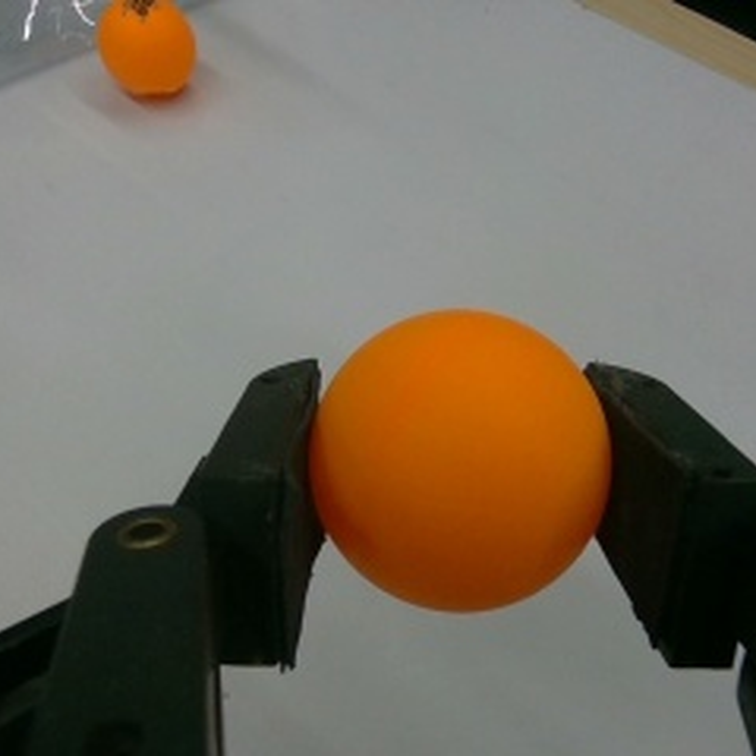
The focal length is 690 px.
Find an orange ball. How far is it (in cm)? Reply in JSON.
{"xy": [143, 36], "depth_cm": 27.4}
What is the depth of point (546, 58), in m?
0.356
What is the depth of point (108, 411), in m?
0.217
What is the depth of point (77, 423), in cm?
21.3
